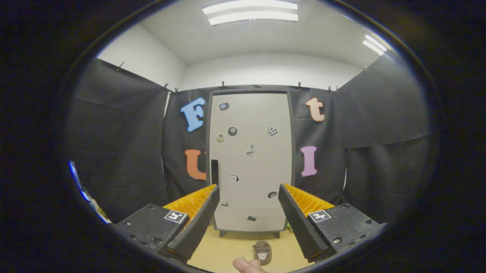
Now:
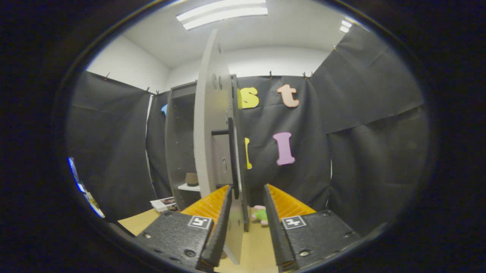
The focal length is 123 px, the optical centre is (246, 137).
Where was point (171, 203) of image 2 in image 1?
hidden
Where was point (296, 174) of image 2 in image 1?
[315, 184]
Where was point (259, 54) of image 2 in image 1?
[285, 62]
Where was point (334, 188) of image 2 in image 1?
[345, 196]
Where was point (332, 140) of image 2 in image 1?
[350, 155]
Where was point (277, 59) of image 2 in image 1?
[303, 69]
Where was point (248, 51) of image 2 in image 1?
[274, 58]
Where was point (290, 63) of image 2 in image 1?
[315, 74]
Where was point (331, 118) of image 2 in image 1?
[350, 135]
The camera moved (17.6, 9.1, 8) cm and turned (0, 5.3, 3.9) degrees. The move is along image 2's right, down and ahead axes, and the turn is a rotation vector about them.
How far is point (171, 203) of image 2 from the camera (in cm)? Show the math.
Same point in image 1: hidden, so can't triangulate
Depth ~ 62.6 cm
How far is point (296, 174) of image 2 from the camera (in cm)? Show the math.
Same point in image 1: (315, 184)
Lens distortion: too large to triangulate
Depth ~ 95.2 cm
